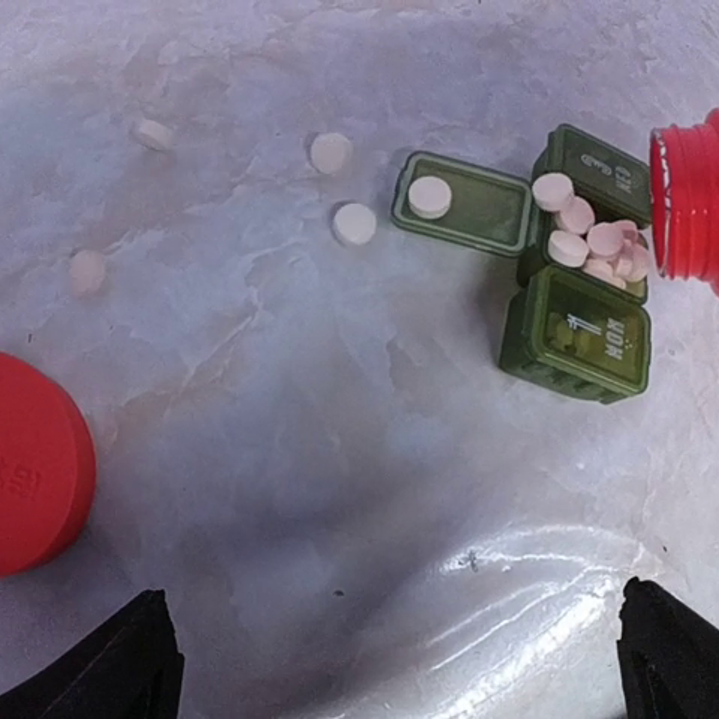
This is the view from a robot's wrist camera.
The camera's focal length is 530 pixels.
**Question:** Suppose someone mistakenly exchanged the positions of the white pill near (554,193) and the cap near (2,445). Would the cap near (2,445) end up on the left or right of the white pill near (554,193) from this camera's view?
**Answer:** right

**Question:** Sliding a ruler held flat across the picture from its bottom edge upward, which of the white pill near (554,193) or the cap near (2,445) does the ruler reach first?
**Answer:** the cap

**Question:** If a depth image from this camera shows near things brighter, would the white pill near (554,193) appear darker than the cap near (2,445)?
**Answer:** yes

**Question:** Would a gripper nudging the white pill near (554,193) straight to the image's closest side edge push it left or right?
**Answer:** right

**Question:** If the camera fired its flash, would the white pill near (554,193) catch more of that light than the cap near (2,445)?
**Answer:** no

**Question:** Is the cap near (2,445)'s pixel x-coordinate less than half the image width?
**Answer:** yes

